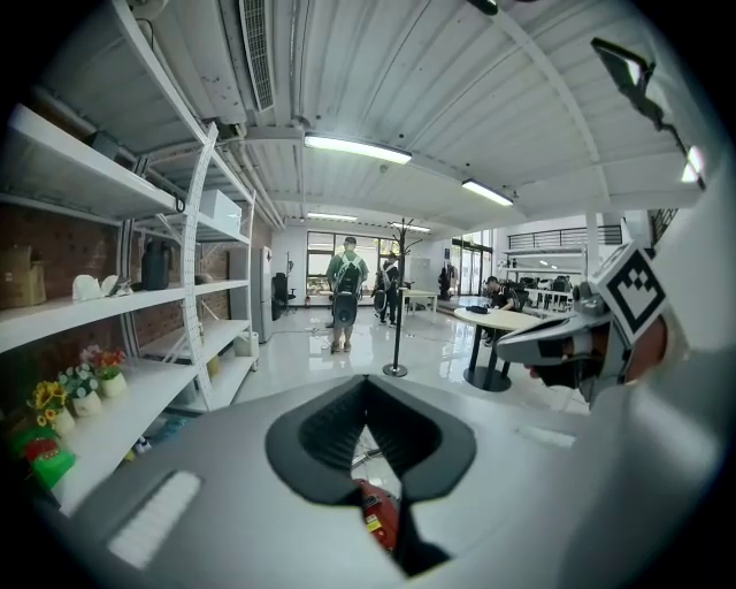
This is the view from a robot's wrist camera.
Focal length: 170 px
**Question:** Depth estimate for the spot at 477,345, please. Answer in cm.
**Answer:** Around 176.7 centimetres.

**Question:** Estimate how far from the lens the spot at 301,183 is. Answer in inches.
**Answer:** Around 109.6 inches.

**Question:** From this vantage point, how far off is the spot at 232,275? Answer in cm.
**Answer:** Around 214.1 centimetres.

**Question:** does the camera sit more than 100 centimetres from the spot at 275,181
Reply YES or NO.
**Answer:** YES.

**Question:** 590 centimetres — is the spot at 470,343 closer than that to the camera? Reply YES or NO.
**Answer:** YES.

